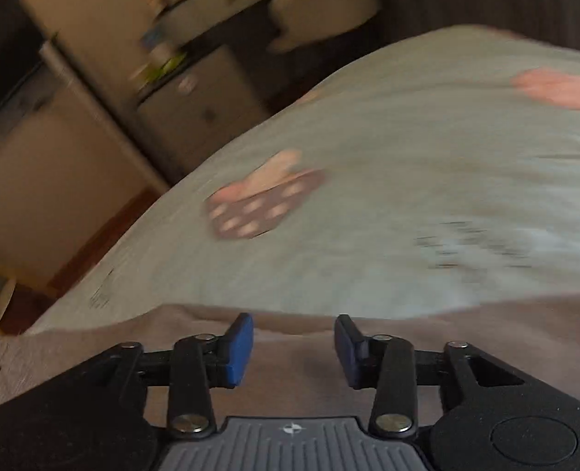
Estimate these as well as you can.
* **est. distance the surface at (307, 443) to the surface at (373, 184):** 0.27 meters.
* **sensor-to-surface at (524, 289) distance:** 0.17 meters.
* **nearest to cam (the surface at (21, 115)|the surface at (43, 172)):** The surface at (21, 115).
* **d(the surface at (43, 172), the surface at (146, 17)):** 0.97 meters.
